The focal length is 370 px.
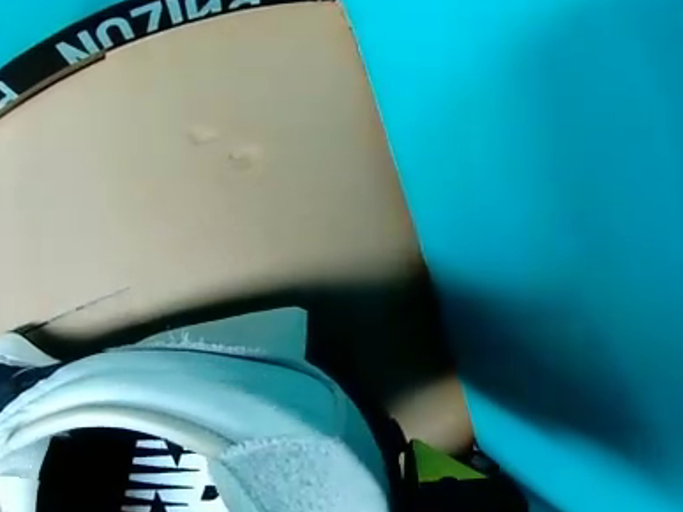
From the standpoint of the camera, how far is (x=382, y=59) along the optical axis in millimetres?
159

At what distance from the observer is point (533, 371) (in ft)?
0.359

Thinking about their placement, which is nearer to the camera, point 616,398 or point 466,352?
point 616,398

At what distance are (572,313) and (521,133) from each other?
0.052 m

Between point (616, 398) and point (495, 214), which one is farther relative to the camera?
point (495, 214)

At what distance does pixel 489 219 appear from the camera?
116mm

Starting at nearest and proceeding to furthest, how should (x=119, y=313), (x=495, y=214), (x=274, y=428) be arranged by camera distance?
(x=274, y=428), (x=495, y=214), (x=119, y=313)

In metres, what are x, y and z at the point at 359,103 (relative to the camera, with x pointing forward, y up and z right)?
(0.180, 0.079, 0.007)

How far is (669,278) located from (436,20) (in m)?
0.107

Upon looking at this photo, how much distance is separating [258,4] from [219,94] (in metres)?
0.064

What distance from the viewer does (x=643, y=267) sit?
2.39 inches

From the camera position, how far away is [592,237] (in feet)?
0.245

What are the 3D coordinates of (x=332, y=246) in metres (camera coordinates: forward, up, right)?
(0.170, 0.005, -0.004)

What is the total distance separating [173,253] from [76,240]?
57mm

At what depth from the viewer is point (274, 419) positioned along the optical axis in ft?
0.211

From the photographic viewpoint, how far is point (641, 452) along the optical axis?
6.3cm

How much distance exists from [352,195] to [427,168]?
0.041 m

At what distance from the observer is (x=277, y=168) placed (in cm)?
17.1

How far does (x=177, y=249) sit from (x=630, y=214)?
0.555 ft

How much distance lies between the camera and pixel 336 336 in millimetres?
166

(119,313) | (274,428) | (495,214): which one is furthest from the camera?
(119,313)

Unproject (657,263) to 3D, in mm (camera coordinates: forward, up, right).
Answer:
(57, 1, 65)
